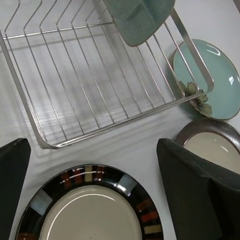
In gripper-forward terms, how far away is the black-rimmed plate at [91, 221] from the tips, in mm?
around 24 mm
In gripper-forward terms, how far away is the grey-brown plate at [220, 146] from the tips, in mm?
around 181 mm
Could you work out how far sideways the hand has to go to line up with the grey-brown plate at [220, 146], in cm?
right 25.2 cm
